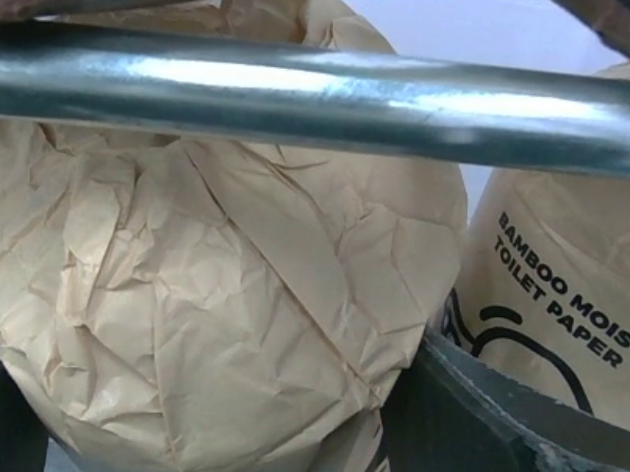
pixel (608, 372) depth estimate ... 144 millimeters.
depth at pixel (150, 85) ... 63 millimeters.
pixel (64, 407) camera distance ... 90 millimeters.
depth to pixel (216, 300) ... 91 millimeters.
